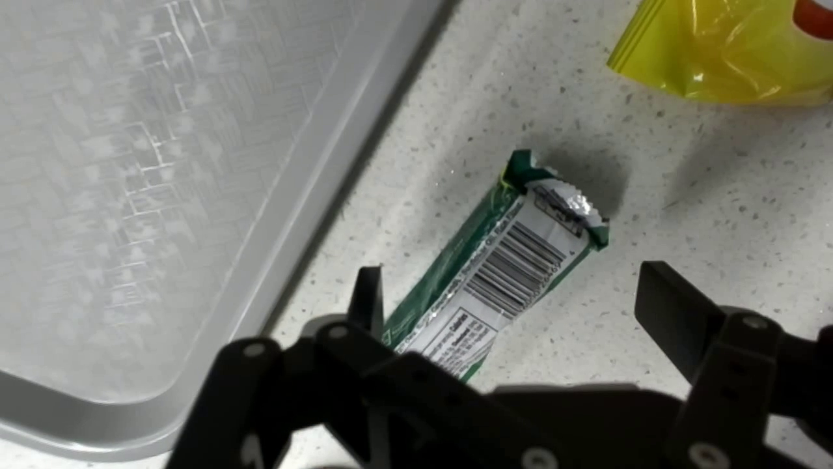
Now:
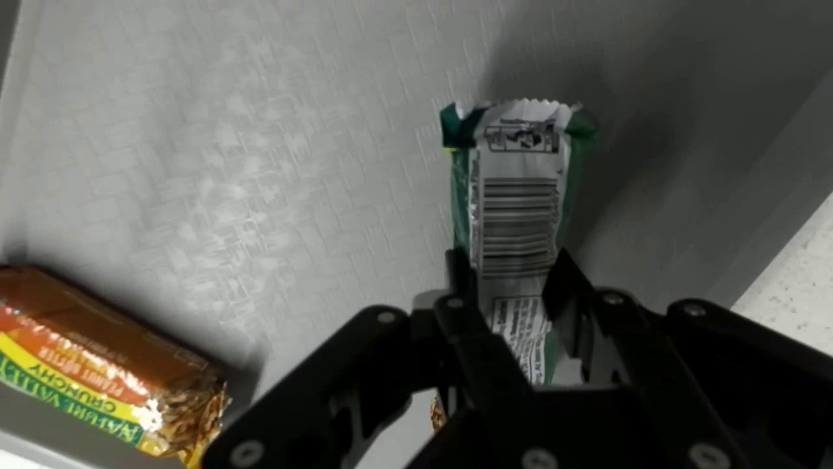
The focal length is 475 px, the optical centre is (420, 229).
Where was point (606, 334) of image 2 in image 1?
on the gripper
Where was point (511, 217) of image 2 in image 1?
moved
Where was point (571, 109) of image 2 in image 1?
moved
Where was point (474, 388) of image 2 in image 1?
on the gripper
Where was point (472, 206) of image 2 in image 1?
moved
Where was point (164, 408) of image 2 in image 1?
out of view
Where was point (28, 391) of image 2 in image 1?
out of view
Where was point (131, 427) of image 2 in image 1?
out of view
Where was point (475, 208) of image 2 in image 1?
moved
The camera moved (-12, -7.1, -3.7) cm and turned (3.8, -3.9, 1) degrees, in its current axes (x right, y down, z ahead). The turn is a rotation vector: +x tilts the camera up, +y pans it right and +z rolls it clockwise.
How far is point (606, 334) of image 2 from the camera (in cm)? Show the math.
In image 1: it moves with the camera, so can't triangulate
Depth ~ 10.9 cm
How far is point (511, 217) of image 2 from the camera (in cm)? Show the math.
In image 1: it moved, so can't triangulate
Depth ~ 14.6 cm
